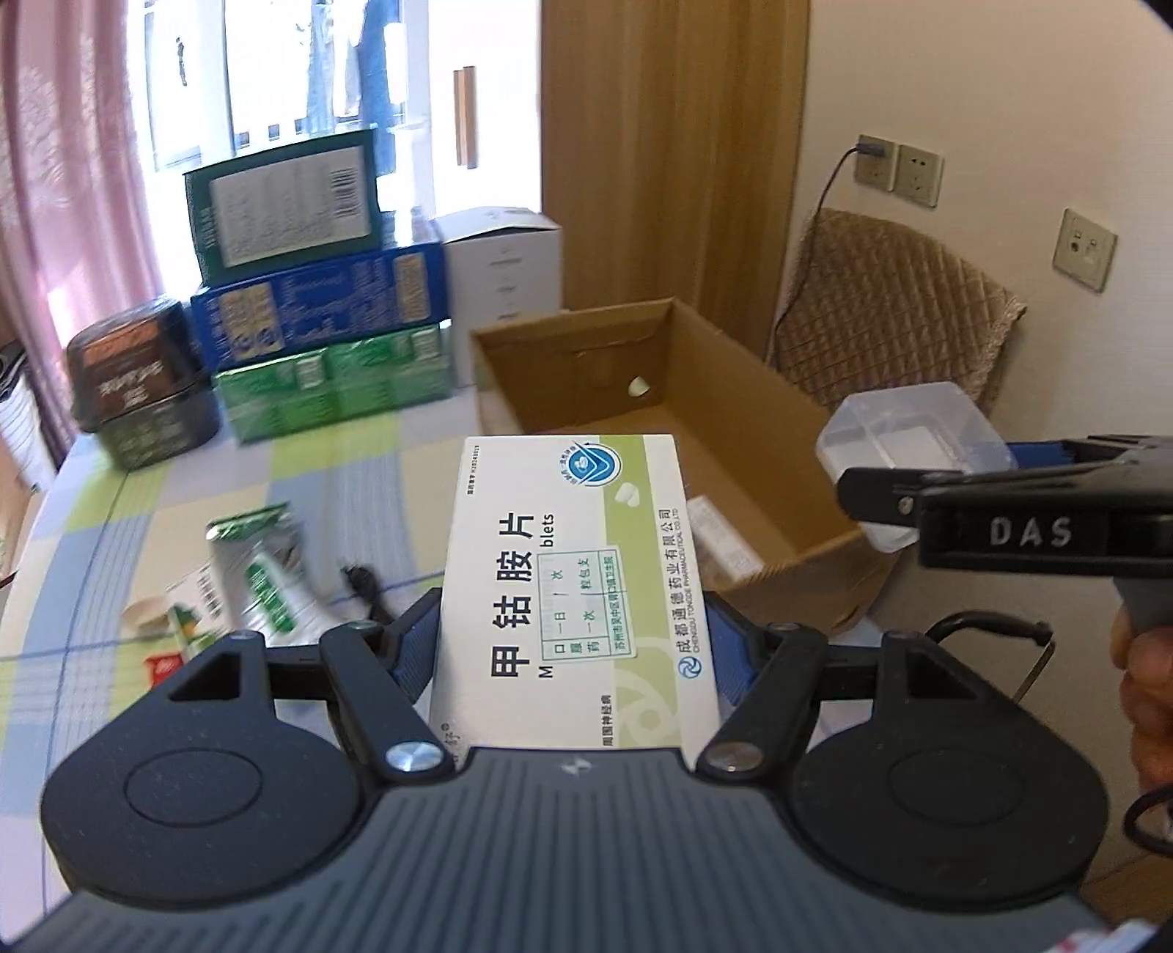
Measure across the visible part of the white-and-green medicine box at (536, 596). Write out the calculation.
True size ≈ 6.7 cm
Edges: (443, 594), (703, 600)
Size in pixels = √((703 − 443)² + (600 − 594)²) = 260 px
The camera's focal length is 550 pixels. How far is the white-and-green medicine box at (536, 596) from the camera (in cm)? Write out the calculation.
Distance = focal length × true size / size in pixels = 550 × 6.7 / 260 = 14.2 cm
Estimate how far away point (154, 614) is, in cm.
34.6
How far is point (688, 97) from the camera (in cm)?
68.9
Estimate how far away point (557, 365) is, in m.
0.522
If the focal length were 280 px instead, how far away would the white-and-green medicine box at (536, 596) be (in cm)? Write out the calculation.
Distance = focal length × true size / size in pixels = 280 × 6.7 / 260 = 7.2 cm
